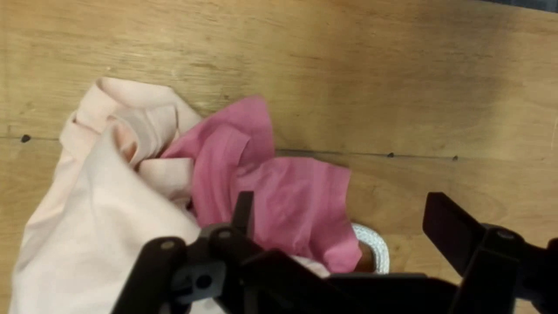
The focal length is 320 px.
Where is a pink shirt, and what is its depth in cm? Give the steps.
Position in the image: (283, 196)
Edges: (191, 129), (357, 265)
Apparent size = √((357 - 191)² + (265 - 129)²) = 215 px
Physical size ≈ 18.4 cm
Distance from the camera = focal length · physical size / apparent size = 320 · 18.4 / 215 = 27.4 cm
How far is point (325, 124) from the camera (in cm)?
27.3
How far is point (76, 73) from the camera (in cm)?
22.9
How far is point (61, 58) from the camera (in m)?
0.23
